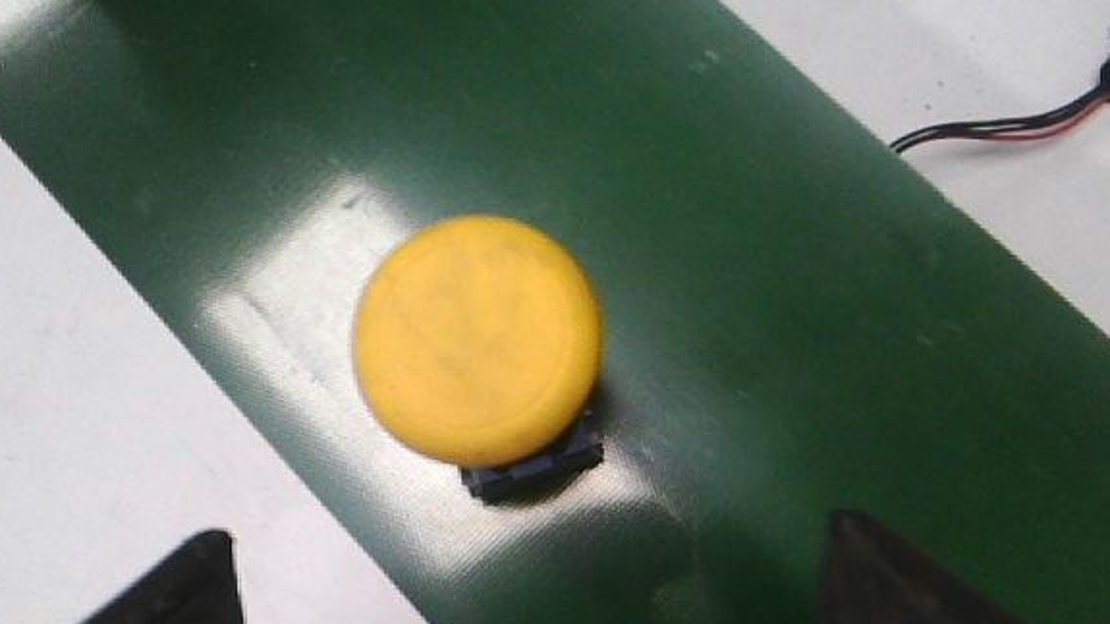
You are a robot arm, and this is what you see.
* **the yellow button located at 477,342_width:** 4.0 cm
